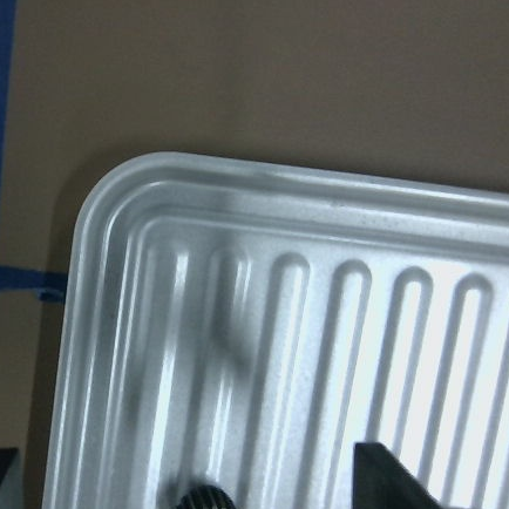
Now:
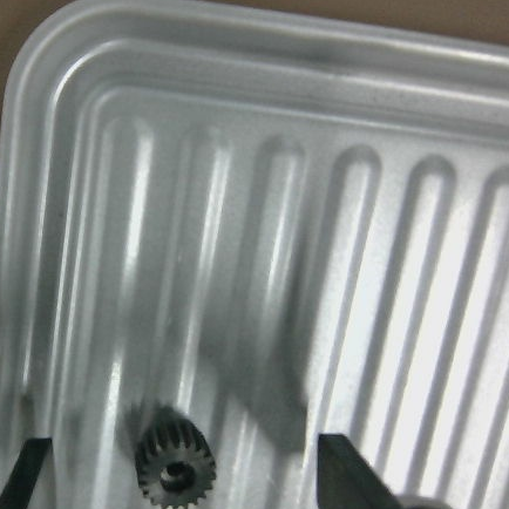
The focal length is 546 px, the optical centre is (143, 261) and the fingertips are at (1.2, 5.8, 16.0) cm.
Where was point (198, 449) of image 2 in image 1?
out of view
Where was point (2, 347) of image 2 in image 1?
[66, 426]
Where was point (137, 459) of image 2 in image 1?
out of view
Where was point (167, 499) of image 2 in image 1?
out of view
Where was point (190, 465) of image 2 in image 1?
out of view
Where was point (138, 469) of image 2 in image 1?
out of view
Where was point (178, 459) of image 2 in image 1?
out of view
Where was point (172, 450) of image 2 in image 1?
out of view
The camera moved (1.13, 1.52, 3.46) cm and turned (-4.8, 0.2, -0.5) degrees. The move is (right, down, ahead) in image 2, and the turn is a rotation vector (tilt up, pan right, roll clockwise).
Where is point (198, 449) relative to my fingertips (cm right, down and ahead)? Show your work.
Same point in image 1: out of view, so can't triangulate
Estimated depth ≈ 14.7 cm
Right of the camera = (x - centre x) * depth / focal length = (198 - 143) * 14.7 / 546 = 1.5 cm
Down from the camera = (y - centre y) * depth / focal length = (449 - 261) * 14.7 / 546 = 5.1 cm
From the fingertips = (right, down, depth) - fingertips = (1.5, 5.1, 14.7) - (1.2, 5.8, 16.0) = (0.3, -0.7, -1.3) cm
Between the fingers? yes
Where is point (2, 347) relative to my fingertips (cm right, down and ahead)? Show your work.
Same point in image 1: (66, 426)
Lens distortion: small
Corrected for the turn = (66, 426) rotated by (4.8, -0.2, 0.5) degrees = (65, 377)
Shift in x = 65 - 2 = 63 px
Pixels from centre = 65 - 143 = -78 px
Depth = (focal length * move right - pixels from centre * move ahead) / shift = (546 * 1.13 - (-78) * 3.46) / 63 = (616.98 - (-269.88)) / 63 = 886.86 / 63 = 14.1 cm
Right of the camera = (x - centre x) * depth / focal length = (2 - 143) * 14.1 / 546 = -3.6 cm
Down from the camera = (y - centre y) * depth / focal length = (347 - 261) * 14.1 / 546 = 2.2 cm
From the fingertips = (right, down, depth) - fingertips = (-3.6, 2.2, 14.1) - (1.2, 5.8, 16.0) = (-4.8, -3.6, -1.9) cm
Between the fingers? no
